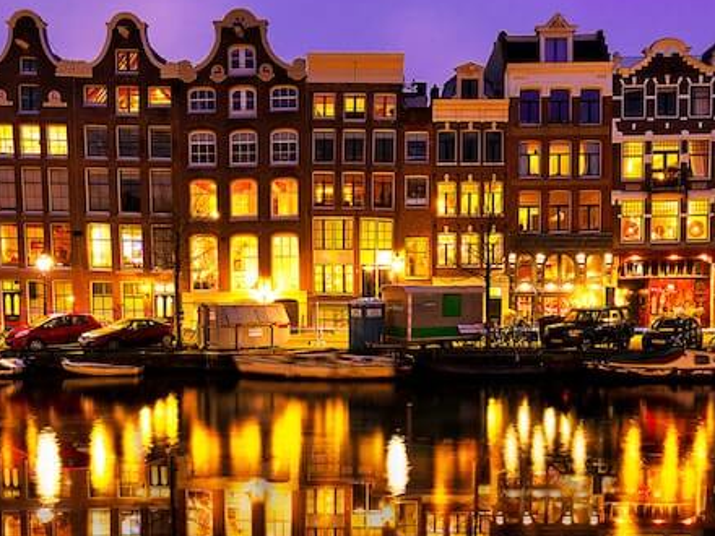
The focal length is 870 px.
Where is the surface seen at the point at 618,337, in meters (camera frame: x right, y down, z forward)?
(13.30, 3.53, 43.92)

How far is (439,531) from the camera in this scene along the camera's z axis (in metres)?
17.8

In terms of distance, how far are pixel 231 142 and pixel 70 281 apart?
530 inches

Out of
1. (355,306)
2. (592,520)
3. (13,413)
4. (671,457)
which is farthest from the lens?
(355,306)

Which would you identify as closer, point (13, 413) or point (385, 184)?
point (13, 413)

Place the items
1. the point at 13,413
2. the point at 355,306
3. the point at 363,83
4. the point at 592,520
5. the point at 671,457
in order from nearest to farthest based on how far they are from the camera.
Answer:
the point at 592,520, the point at 671,457, the point at 13,413, the point at 355,306, the point at 363,83

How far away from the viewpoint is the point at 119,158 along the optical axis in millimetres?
55098

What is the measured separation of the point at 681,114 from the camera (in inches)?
2142

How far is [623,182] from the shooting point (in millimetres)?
54718

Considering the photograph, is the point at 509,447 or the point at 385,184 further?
the point at 385,184

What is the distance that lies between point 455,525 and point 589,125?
134 feet

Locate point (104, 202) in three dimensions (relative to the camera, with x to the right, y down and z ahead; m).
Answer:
(-15.95, -4.12, 55.25)

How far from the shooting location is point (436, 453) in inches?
996

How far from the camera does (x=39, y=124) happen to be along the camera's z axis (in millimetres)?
54687

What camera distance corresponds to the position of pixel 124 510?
761 inches

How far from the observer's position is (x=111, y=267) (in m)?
55.0

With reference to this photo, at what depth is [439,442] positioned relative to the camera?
27.0 m

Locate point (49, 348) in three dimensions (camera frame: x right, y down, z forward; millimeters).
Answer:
(-15412, 4037, 43282)

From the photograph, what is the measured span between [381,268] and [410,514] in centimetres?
3603

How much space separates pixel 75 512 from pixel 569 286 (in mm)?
40298

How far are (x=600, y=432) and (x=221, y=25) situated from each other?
36864 mm

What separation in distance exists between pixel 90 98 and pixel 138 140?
3873 millimetres

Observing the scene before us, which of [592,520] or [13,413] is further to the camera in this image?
[13,413]
